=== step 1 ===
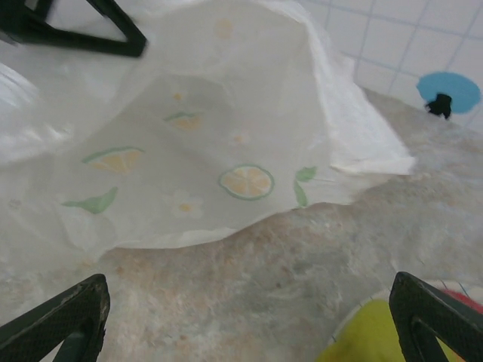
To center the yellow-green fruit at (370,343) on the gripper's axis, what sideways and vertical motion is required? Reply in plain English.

Lining up the fingers on the yellow-green fruit at (370,343) means moving them 75 mm to the right and 96 mm down.

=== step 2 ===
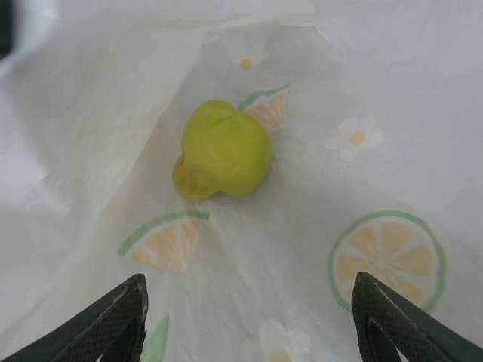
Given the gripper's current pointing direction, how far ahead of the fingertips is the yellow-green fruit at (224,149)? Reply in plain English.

Only counting the approach direction, the yellow-green fruit at (224,149) is forward of the fingertip plane by 137 mm.

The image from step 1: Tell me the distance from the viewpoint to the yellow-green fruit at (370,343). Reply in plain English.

Seen from the camera, the yellow-green fruit at (370,343) lies at a depth of 180 mm.

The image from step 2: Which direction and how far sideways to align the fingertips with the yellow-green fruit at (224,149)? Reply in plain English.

Lining my fingers up with the yellow-green fruit at (224,149) takes a sideways move of 18 mm to the left.

